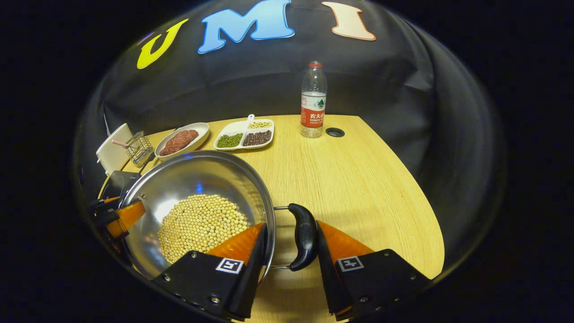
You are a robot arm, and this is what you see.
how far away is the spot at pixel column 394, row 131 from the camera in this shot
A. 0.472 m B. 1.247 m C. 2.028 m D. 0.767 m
A. 0.472 m
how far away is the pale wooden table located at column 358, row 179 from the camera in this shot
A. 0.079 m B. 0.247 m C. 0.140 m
B. 0.247 m
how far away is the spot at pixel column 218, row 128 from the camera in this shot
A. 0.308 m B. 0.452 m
B. 0.452 m
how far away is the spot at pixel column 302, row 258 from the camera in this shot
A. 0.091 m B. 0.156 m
A. 0.091 m
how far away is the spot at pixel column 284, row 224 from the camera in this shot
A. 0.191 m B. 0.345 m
A. 0.191 m
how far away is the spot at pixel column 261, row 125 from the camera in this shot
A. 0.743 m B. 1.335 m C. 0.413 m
C. 0.413 m
